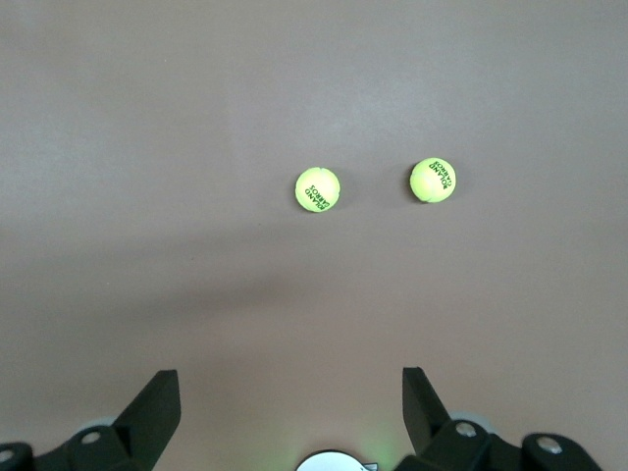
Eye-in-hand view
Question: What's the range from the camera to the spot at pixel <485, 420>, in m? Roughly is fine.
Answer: 0.71 m.

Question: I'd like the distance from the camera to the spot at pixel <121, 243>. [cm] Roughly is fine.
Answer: 64 cm.

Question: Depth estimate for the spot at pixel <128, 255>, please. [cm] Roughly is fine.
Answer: 64 cm.

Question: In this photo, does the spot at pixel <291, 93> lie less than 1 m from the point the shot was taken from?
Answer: Yep.

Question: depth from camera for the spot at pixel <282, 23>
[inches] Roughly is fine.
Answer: 23 in.

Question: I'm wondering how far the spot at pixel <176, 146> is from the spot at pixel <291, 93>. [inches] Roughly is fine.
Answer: 8 in.

